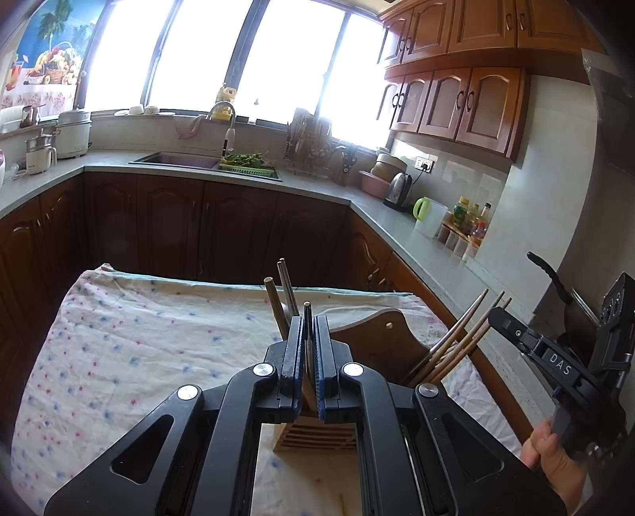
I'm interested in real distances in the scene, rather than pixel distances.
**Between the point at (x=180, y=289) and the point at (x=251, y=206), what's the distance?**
30.9 in.

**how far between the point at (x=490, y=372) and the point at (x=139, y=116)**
83.0 in.

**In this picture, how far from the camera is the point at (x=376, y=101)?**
58.4 in.

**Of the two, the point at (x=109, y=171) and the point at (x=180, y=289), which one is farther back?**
The point at (x=109, y=171).

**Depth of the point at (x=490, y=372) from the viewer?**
15.0 in.

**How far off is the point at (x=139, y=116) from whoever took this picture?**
45.8 in.

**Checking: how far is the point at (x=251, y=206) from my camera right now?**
44.0 in.

